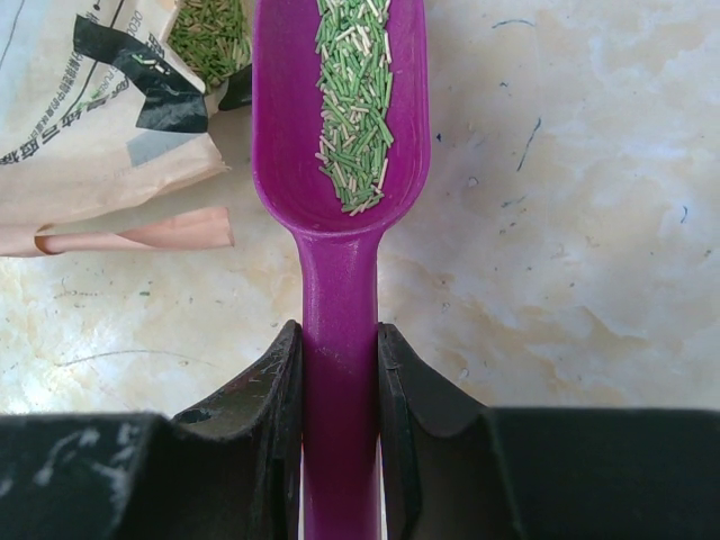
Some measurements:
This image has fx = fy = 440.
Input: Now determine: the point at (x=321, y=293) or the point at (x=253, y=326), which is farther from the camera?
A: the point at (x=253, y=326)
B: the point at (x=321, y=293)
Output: A
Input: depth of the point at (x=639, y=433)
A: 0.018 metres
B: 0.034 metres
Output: B
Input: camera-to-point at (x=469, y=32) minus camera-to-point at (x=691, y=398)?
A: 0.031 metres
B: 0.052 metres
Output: A
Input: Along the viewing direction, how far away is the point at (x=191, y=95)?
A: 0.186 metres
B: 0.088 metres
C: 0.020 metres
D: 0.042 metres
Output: A
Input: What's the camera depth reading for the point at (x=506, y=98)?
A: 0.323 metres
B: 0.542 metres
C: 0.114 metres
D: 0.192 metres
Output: D
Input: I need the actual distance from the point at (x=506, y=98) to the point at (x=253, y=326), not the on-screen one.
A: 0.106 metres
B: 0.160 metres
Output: B
